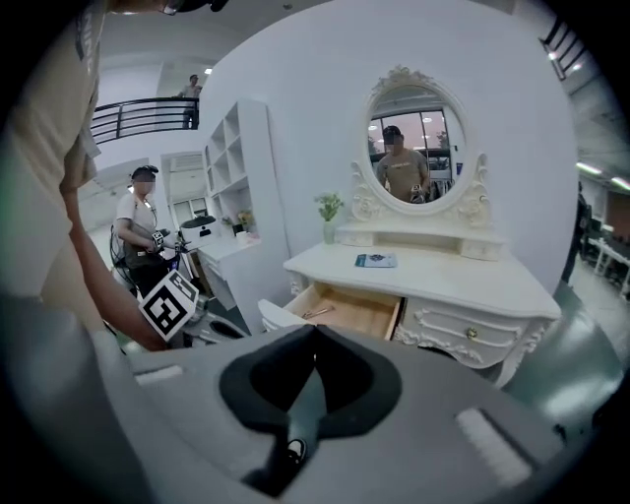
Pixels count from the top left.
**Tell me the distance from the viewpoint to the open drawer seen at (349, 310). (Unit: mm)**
523

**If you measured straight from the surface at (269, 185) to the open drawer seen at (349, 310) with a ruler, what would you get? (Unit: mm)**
1080

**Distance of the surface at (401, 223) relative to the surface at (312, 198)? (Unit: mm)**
599

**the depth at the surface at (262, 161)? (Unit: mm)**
1043

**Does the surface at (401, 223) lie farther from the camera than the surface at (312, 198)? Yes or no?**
no

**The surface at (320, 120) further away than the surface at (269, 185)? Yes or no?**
no

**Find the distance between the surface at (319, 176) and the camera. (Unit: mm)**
905

